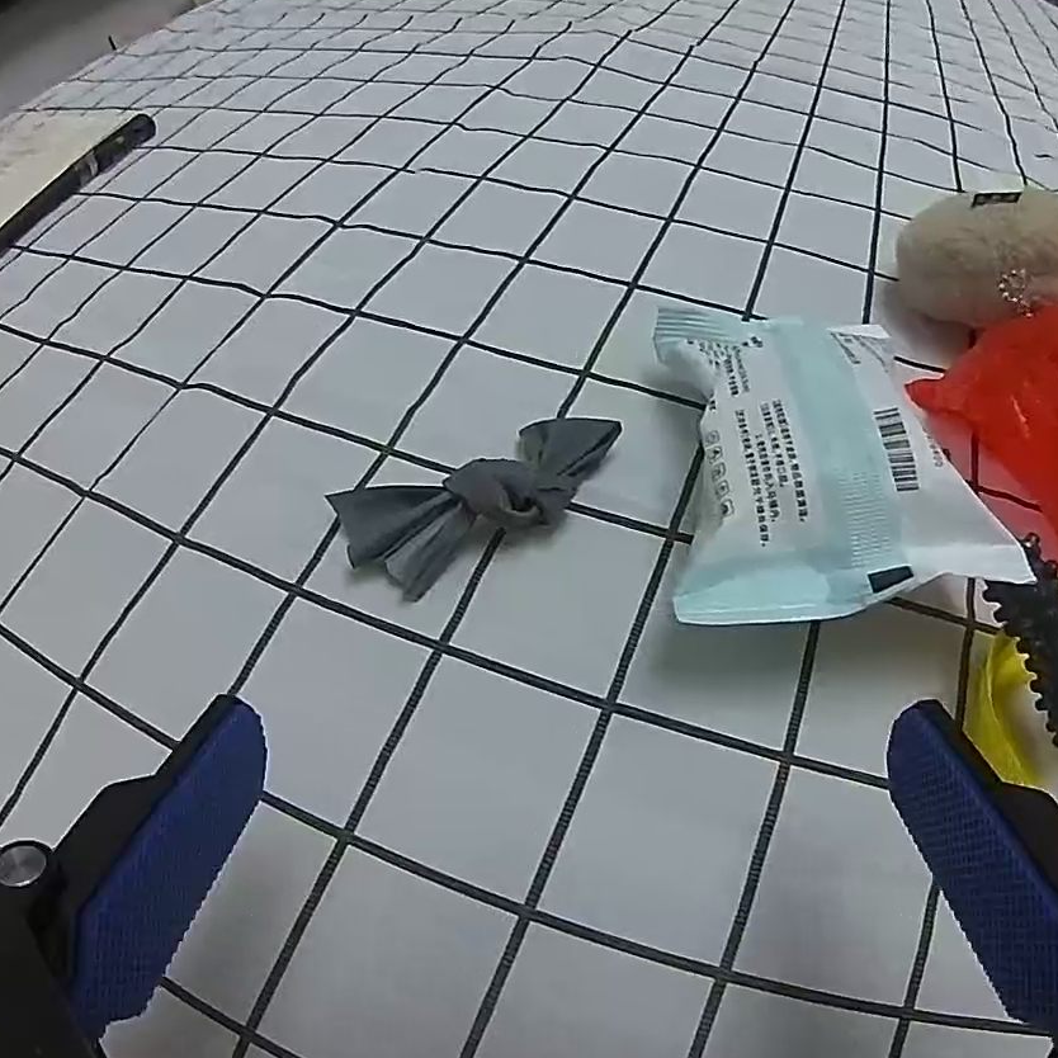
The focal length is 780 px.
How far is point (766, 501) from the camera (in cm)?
15.5
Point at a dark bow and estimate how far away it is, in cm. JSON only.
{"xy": [411, 533], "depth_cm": 17.6}
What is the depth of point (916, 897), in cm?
13.2
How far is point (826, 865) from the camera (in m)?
0.137
